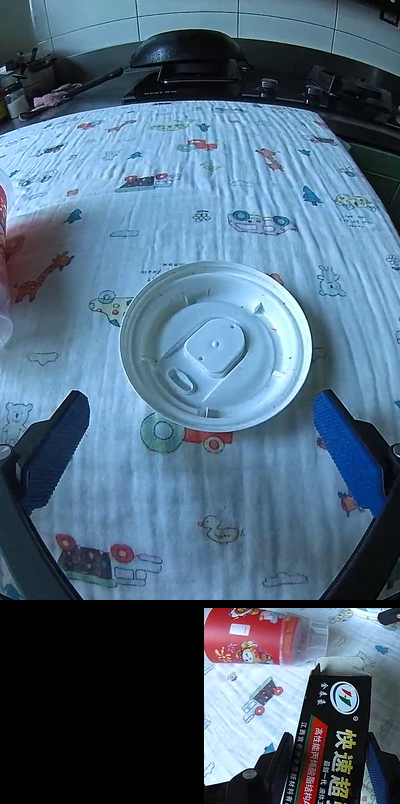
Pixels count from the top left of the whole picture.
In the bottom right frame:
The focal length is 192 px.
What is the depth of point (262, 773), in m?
0.077
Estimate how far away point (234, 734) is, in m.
0.181
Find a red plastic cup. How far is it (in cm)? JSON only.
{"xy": [253, 634], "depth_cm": 18.0}
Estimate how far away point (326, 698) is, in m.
0.124
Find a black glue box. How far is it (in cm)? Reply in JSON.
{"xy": [333, 733], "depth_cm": 11.0}
